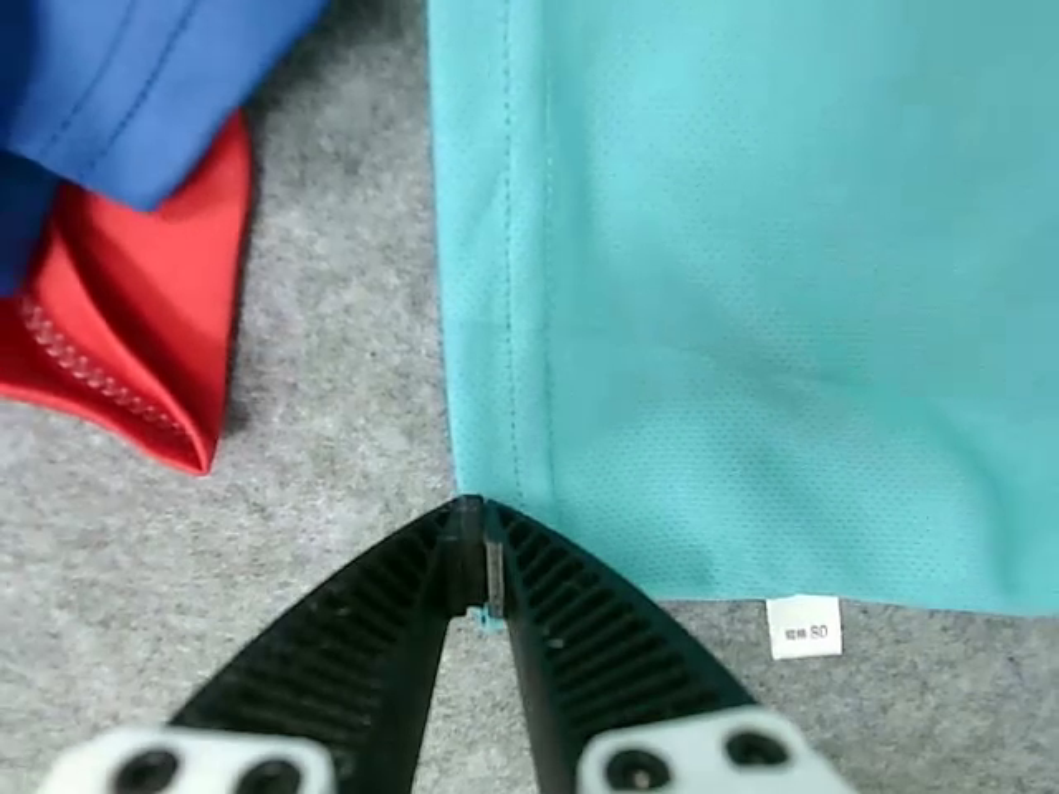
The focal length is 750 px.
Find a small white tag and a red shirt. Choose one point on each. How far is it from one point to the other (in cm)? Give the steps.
Small white tag: at (806, 629), depth ~ 17.3 cm
Red shirt: at (123, 330), depth ~ 13.5 cm
Gap across the image ~ 15.2 cm
Depth gap = 17.3 - 13.5 = 3.8 cm
Straight-line distance = sqrt(gap across the image**2 + depth gap**2) = sqrt(15.2**2 + 3.8**2) = 15.7 cm
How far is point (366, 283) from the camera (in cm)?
14.0
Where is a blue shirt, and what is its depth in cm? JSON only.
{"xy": [131, 66], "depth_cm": 10.5}
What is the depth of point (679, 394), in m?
0.140
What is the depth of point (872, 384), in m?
0.142
